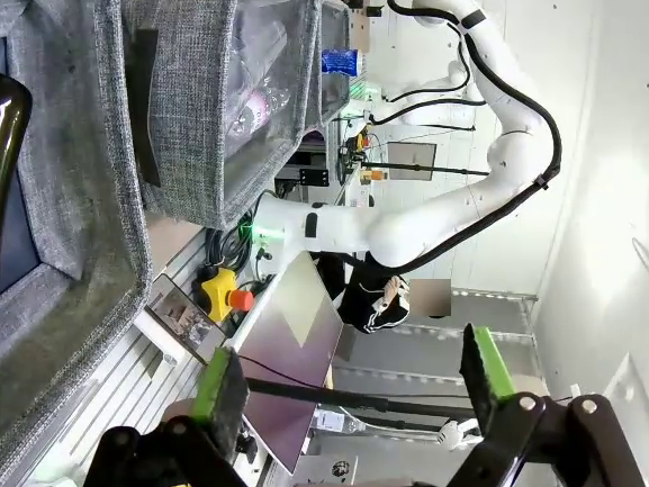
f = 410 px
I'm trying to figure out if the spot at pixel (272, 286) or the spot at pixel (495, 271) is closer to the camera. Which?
the spot at pixel (272, 286)

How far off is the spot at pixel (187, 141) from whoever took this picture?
0.29 metres

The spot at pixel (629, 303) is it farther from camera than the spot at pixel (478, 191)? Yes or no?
yes

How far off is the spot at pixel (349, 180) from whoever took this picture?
2.15 metres

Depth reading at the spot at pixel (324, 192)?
2.12 metres

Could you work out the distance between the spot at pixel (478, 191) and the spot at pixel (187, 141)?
0.69 metres

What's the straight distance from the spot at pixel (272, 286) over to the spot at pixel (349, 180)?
1.25 metres

